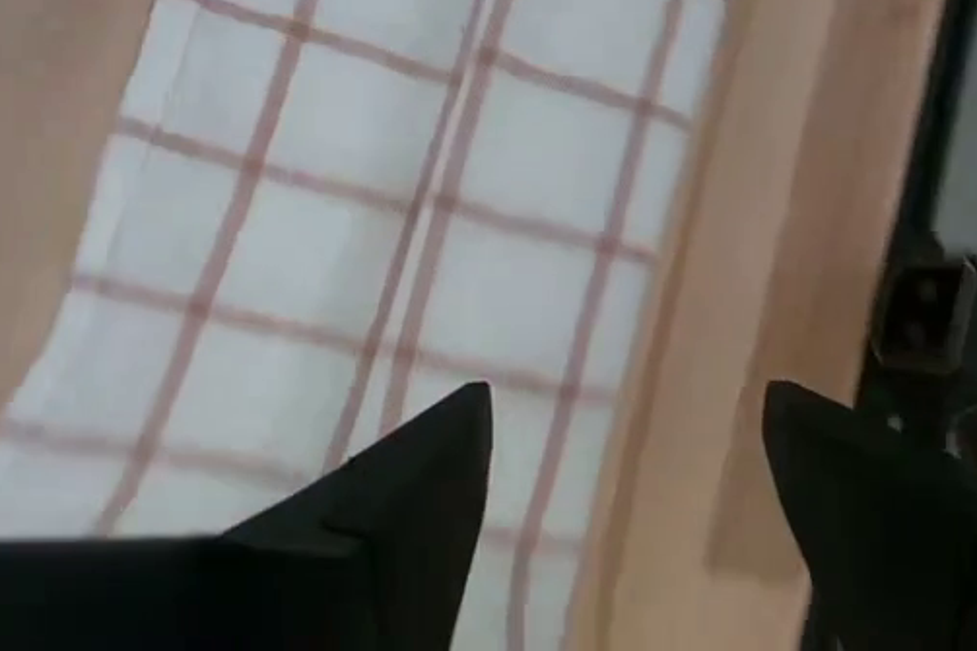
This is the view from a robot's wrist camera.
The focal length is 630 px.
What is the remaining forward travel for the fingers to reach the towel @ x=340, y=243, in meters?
0.151 meters
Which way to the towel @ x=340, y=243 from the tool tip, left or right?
left
